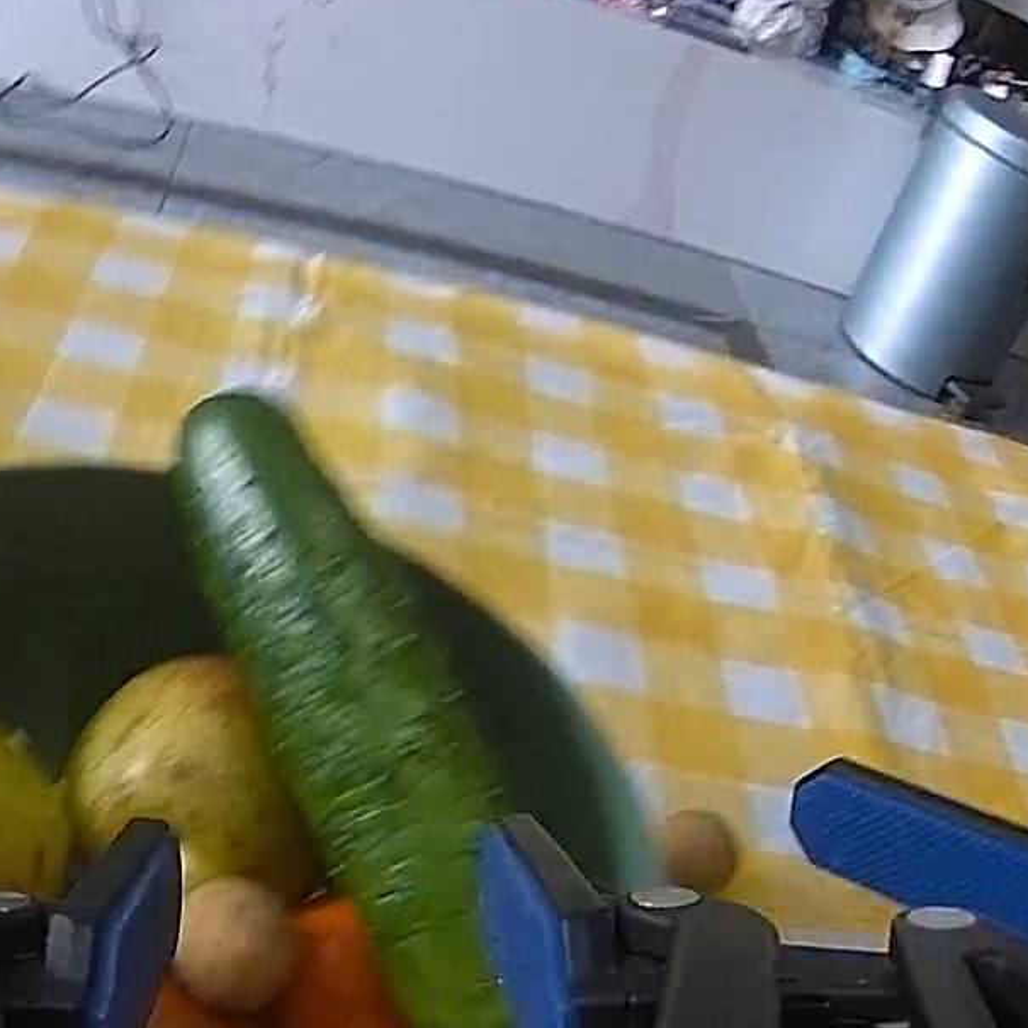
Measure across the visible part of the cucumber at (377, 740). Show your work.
Physical size ≈ 3.8 cm
Endpoints: (286, 781), (461, 703)
Size in the image = sqrt((461 - 286)^2 + (781 - 703)^2) = 192 px
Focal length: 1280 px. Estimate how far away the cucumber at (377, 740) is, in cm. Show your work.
Depth = focal length * physical size / size in the image = 1280 * 3.8 / 192 = 25.3 cm
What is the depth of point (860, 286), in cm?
170.3
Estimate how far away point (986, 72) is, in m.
1.787
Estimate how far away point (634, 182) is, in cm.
174.3
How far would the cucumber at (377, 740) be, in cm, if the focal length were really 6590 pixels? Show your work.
Depth = focal length * physical size / size in the image = 6590 * 3.8 / 192 = 130.4 cm
